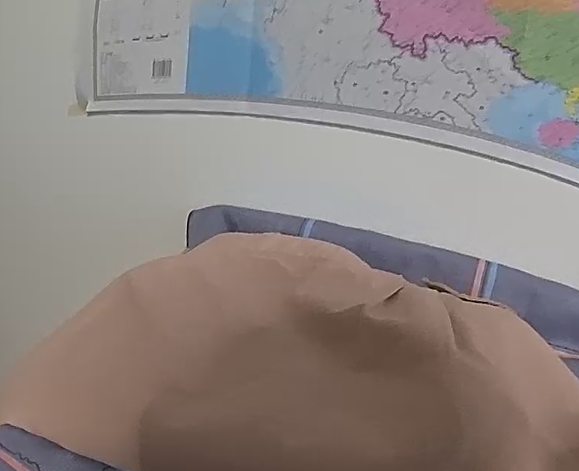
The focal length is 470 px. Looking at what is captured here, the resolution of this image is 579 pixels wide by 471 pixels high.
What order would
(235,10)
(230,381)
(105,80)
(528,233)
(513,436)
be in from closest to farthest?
1. (513,436)
2. (230,381)
3. (528,233)
4. (235,10)
5. (105,80)

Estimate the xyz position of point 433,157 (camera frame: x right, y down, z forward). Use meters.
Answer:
(0.122, -0.072, 0.391)

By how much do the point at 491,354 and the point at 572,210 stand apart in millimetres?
194

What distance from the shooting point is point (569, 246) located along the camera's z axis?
14.04 inches

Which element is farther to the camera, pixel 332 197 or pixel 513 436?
pixel 332 197

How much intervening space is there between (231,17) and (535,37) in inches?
10.73

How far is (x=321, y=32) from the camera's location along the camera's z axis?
397mm

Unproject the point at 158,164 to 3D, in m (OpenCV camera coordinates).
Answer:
(-0.146, -0.085, 0.516)

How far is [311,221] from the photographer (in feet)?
1.466

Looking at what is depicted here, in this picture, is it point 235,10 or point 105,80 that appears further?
point 105,80

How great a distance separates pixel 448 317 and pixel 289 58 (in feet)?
0.912

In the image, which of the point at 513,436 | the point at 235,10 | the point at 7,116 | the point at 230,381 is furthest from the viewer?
the point at 7,116

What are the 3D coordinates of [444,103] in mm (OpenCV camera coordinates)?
(127, -118, 373)

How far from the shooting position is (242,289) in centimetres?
34.6

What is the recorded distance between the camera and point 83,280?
24.80 inches

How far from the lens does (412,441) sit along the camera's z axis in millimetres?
187

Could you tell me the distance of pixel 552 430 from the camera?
19.7 centimetres

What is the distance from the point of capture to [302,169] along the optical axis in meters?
0.447

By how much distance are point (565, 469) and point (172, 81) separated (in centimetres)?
48.0

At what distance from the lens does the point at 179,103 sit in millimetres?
480

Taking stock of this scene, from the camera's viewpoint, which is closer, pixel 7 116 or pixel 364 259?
pixel 364 259

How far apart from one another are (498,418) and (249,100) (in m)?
0.362

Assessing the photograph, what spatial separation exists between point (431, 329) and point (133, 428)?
170mm
